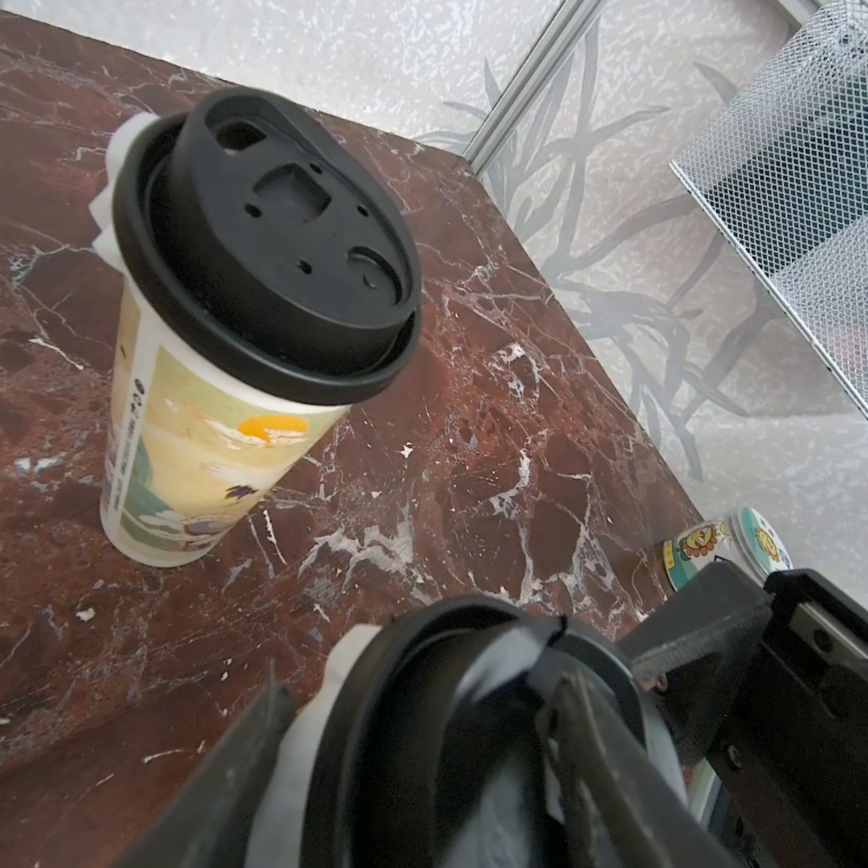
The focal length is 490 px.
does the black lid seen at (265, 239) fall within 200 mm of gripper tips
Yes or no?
Yes

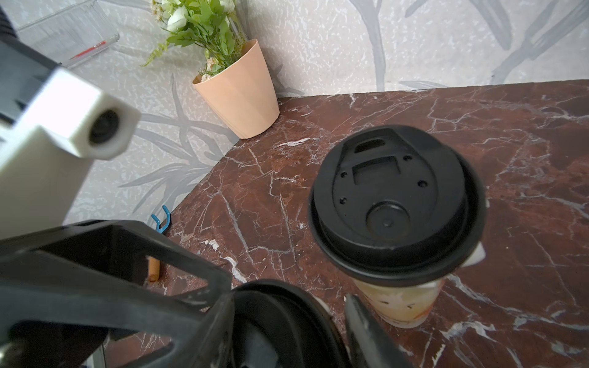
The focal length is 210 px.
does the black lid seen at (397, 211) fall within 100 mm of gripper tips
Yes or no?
Yes

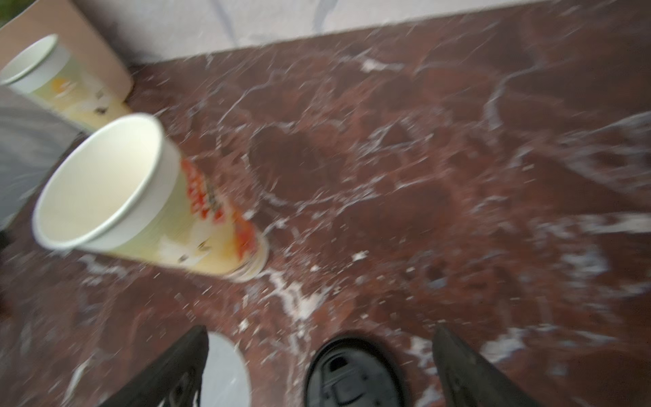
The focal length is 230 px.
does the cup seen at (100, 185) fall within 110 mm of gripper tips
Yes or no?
No

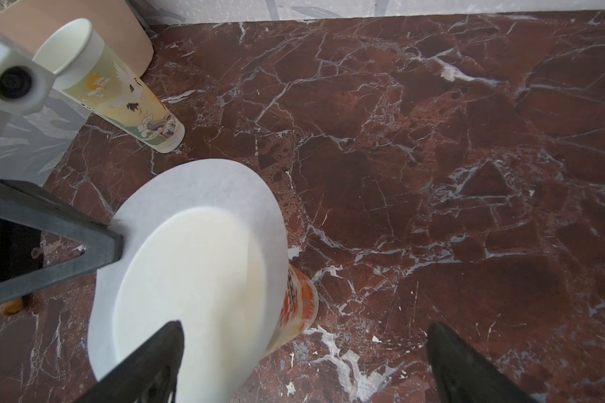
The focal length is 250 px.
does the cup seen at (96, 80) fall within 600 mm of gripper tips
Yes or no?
Yes

